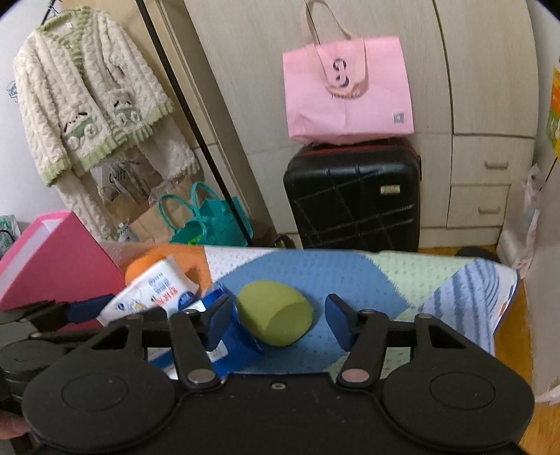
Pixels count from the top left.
the green sponge width (real):
4.9 centimetres
the patterned desk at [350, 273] compared to the green sponge, nearer:
the green sponge
3D dist the patterned desk to the green sponge at [277, 317]:
7.5 centimetres
